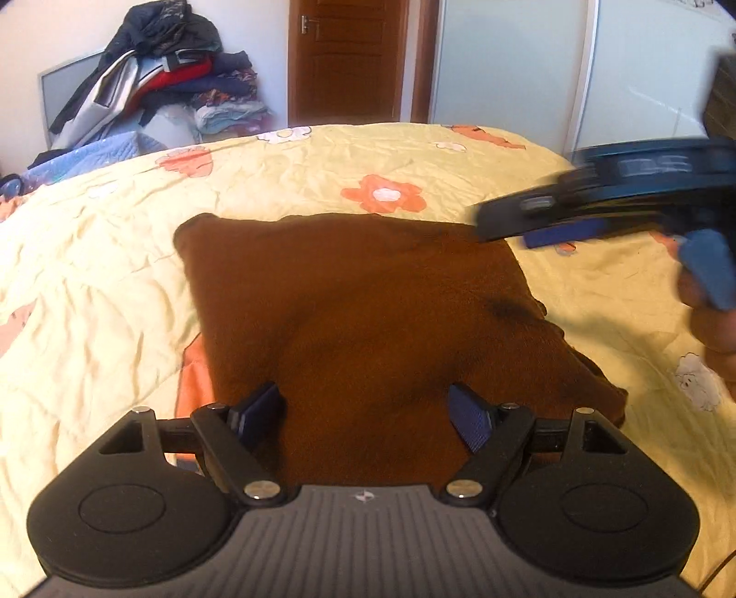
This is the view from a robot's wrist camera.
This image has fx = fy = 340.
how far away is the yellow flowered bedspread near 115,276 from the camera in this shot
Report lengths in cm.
approx. 24.1 cm
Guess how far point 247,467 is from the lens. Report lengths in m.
approx. 0.067 m
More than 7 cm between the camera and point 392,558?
no
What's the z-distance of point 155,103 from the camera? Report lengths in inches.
approx. 50.4 in
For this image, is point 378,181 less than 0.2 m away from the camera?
no
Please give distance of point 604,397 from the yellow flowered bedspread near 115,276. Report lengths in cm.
approx. 36.3 cm
